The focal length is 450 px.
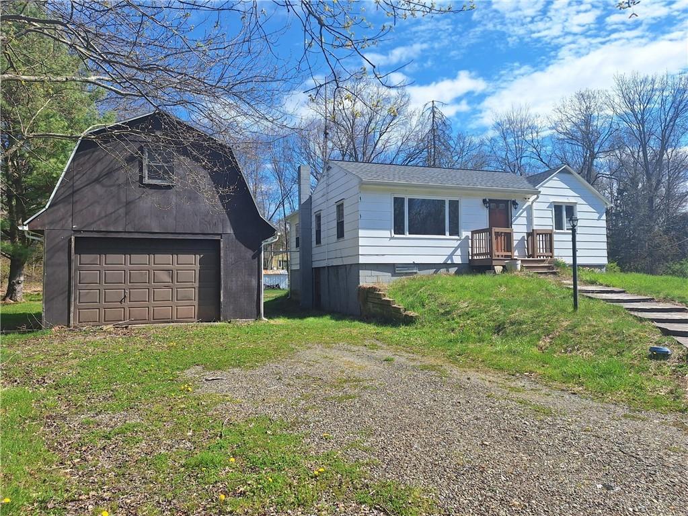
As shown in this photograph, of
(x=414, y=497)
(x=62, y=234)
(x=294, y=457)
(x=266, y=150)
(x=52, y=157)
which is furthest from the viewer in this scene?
(x=52, y=157)

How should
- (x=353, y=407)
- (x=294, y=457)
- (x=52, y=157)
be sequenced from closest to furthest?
(x=294, y=457) → (x=353, y=407) → (x=52, y=157)

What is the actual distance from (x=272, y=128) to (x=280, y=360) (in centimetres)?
344

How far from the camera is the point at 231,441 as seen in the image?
3520 mm

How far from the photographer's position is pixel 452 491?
9.08 ft

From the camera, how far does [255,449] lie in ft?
11.1

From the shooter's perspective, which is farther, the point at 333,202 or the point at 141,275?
the point at 333,202

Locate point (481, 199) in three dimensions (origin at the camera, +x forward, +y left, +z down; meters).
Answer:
(13.73, -4.23, -1.80)

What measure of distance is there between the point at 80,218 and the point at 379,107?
9333 millimetres

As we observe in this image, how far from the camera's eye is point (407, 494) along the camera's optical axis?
8.93 feet

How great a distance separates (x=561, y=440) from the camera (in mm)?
3598

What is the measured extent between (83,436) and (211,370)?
253cm

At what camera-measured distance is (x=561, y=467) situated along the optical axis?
3104 millimetres

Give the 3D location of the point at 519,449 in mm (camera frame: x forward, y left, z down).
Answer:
(3416, -1340, 1458)

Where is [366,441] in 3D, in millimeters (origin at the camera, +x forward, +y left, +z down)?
(3568, -182, 1464)

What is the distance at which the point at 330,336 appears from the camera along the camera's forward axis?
371 inches

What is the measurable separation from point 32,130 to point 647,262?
26.4 meters

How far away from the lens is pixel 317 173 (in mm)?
29000

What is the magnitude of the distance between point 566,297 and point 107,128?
9407mm

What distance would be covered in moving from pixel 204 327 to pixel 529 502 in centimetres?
917

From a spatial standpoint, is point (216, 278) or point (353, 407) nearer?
point (353, 407)

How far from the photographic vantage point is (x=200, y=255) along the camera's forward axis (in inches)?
461

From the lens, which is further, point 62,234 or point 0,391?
point 62,234
